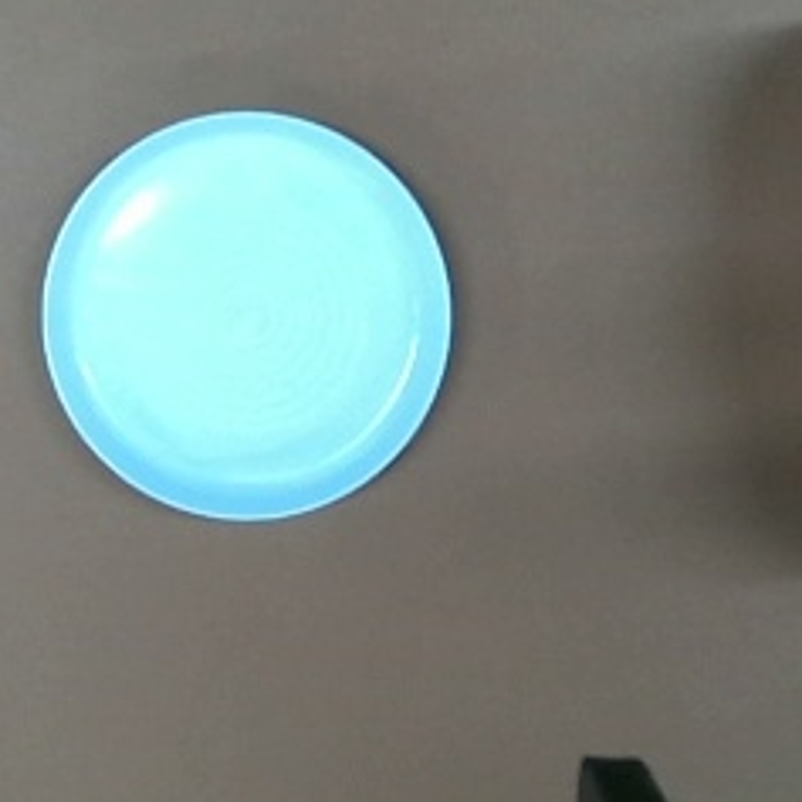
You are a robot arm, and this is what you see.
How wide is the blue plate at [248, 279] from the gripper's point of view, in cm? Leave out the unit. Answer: 18.4
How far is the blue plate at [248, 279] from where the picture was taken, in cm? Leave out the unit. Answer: 60.4
